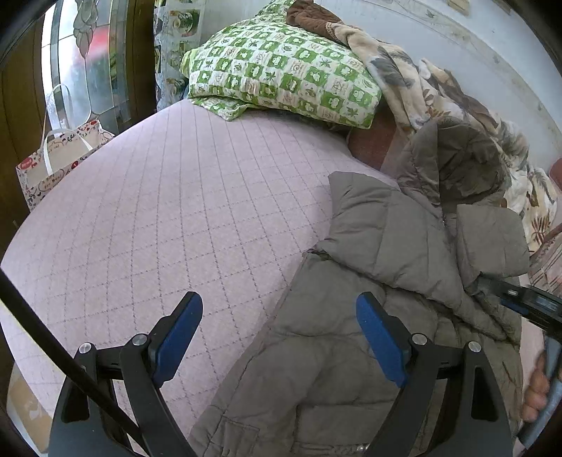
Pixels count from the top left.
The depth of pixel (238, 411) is 0.12 m.
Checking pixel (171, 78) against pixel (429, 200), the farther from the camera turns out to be pixel (171, 78).
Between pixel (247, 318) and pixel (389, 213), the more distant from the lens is pixel (389, 213).
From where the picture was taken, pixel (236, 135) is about 0.42 m away.
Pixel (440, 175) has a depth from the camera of 0.36 m.
